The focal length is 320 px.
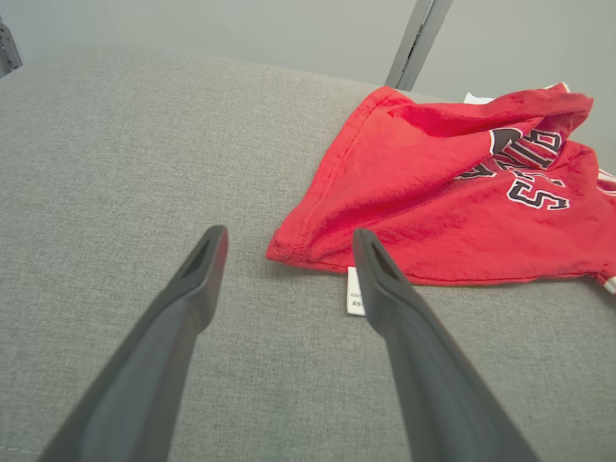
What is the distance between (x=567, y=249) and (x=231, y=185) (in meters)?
0.289

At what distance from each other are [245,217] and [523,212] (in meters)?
0.252

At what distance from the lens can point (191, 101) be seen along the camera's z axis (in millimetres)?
319

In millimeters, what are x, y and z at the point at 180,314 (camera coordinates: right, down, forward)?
(-30, 20, 71)

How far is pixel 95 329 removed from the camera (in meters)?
0.167

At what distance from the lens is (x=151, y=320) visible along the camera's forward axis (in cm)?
6.8

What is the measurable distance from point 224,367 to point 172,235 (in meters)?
0.094

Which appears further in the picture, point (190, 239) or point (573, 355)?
point (573, 355)

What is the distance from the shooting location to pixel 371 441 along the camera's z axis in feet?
0.585

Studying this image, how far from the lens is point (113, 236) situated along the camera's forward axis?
0.653ft

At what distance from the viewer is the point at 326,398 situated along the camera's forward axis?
182mm

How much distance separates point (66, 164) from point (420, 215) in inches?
11.13

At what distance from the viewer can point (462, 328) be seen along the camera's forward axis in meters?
0.222

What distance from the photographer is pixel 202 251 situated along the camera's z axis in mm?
91

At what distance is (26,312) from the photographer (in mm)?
162

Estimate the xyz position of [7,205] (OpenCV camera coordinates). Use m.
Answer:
(-0.209, -0.017, 0.194)

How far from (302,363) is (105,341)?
113 millimetres

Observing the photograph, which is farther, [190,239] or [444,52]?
[444,52]

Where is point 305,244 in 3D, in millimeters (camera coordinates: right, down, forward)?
(-2, 8, 195)

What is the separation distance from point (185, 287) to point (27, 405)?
0.152 metres

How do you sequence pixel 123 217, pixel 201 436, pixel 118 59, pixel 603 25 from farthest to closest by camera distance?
1. pixel 603 25
2. pixel 118 59
3. pixel 123 217
4. pixel 201 436

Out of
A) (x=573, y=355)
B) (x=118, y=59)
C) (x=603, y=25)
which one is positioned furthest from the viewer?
(x=603, y=25)

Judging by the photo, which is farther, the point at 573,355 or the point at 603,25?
the point at 603,25
